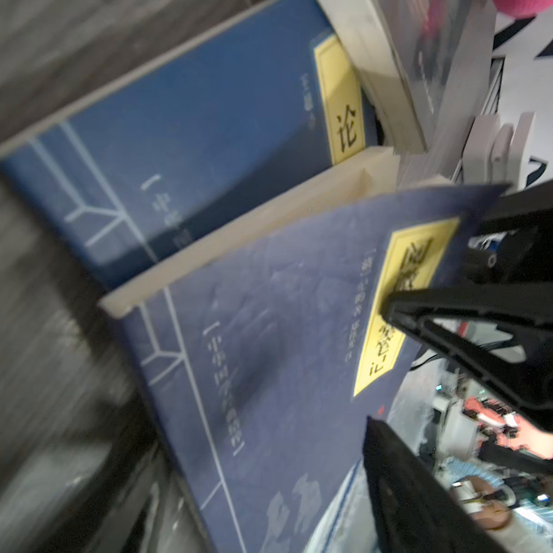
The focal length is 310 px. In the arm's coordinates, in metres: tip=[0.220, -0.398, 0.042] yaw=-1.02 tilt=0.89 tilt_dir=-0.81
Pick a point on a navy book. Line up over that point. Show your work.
Navy book: pixel (268, 354)
Going straight down, the gripper lands at: (254, 434)
Offset right in the image: about 0.004 m
Offset up in the image: about 0.027 m
Image right, in the arm's axes = (cos(yaw), sin(yaw)) = (cos(-1.02), sin(-1.02)) = (0.523, -0.852)
Image up, in the arm's axes = (-sin(yaw), cos(yaw)) = (0.852, 0.523)
Move = offset right * image right + offset up * image up = 0.004 * (0.523, -0.852) + 0.027 * (0.852, 0.523) = (0.025, 0.011) m
Goal = tip + move = (0.220, -0.398) + (0.025, 0.011) = (0.245, -0.387) m
Length of the move = sqrt(0.025^2 + 0.011^2) = 0.027 m
Already lined up (within 0.02 m)? 0.027 >= 0.02, so no
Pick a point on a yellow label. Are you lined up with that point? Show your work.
Yellow label: pixel (416, 248)
Going straight down, the gripper lands at: (254, 434)
Offset right in the image: about 0.064 m
Offset up in the image: about 0.047 m
Image right, in the arm's axes = (cos(yaw), sin(yaw)) = (cos(-1.02), sin(-1.02)) = (0.523, -0.852)
Image up, in the arm's axes = (-sin(yaw), cos(yaw)) = (0.852, 0.523)
Move = offset right * image right + offset up * image up = 0.064 * (0.523, -0.852) + 0.047 * (0.852, 0.523) = (0.074, -0.030) m
Goal = tip + move = (0.220, -0.398) + (0.074, -0.030) = (0.294, -0.428) m
Length of the move = sqrt(0.074^2 + (-0.030)^2) = 0.080 m
Lined up (within 0.02 m)? 0.080 >= 0.02, so no
